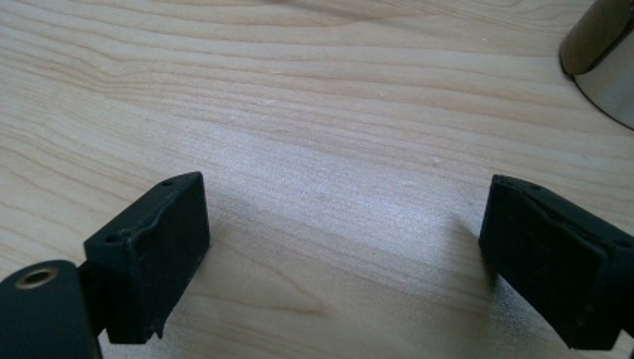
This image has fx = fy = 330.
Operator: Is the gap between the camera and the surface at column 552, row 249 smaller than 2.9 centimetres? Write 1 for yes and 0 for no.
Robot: 0
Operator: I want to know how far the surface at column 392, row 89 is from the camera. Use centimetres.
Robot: 12.8 centimetres
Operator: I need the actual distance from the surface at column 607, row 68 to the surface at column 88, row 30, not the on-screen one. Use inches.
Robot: 8.2 inches
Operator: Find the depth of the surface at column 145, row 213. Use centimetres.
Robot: 6.9 centimetres
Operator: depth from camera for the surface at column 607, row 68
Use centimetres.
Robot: 11.4 centimetres
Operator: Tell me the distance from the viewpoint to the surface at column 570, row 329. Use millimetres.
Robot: 61 millimetres
